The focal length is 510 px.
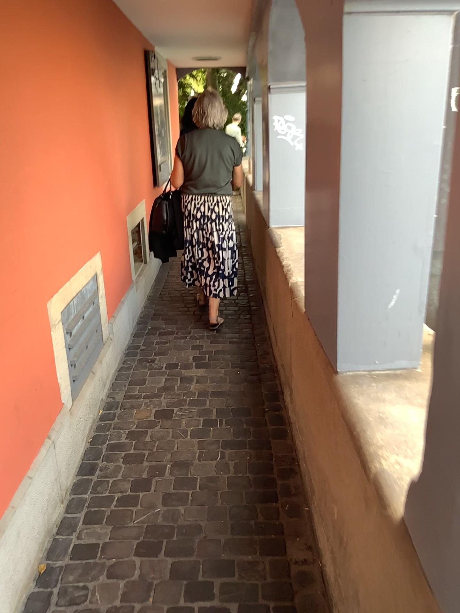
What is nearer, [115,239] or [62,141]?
[62,141]

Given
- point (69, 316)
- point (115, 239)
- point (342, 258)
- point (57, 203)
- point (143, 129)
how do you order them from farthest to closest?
point (143, 129)
point (115, 239)
point (69, 316)
point (57, 203)
point (342, 258)

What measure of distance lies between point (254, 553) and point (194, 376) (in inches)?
54.0

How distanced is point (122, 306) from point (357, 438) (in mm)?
2499

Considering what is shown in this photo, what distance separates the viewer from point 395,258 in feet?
4.44

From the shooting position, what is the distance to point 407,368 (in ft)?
4.78

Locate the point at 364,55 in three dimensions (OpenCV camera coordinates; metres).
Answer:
(0.32, -0.57, 1.20)

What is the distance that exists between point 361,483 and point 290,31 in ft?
8.24

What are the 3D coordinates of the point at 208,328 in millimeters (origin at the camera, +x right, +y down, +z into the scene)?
(-152, 210, 3783)

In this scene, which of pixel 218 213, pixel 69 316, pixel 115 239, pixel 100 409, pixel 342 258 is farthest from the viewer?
pixel 218 213

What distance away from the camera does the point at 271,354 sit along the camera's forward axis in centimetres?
329

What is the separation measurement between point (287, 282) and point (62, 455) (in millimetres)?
1730

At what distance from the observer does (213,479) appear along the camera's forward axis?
2.18 meters

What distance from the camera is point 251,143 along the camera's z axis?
145 inches

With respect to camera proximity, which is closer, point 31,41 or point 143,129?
point 31,41

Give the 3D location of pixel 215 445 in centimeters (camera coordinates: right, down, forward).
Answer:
(-6, 69, 240)

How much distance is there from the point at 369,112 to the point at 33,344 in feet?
4.33

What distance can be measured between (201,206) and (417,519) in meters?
2.99

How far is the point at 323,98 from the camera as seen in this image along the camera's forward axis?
59.4 inches

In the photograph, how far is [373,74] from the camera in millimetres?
1217

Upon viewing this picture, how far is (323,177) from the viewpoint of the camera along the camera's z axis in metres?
1.62

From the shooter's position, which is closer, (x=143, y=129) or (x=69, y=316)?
(x=69, y=316)

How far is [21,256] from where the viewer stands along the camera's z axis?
172cm
